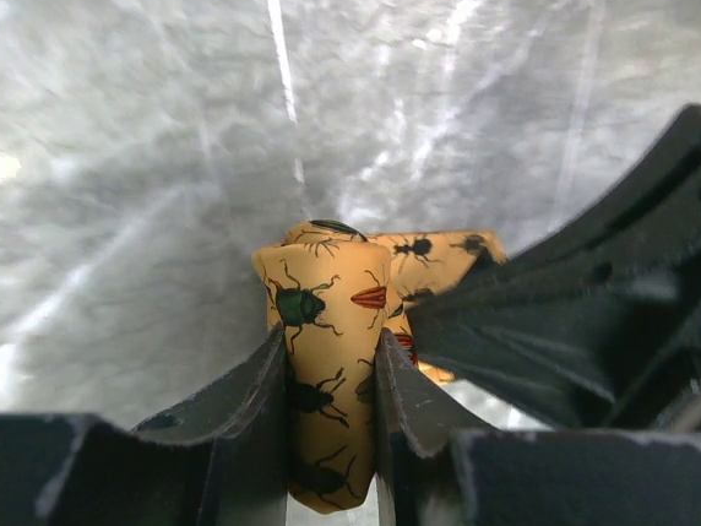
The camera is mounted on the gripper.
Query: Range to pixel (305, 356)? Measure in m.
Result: 0.113 m
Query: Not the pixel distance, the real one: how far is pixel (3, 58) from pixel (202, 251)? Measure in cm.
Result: 8.1 cm
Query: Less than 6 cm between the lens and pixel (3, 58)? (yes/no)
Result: no
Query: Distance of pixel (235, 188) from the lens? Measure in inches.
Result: 7.1 in
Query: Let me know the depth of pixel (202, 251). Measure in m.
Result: 0.177 m
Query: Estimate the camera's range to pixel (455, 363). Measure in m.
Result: 0.173 m
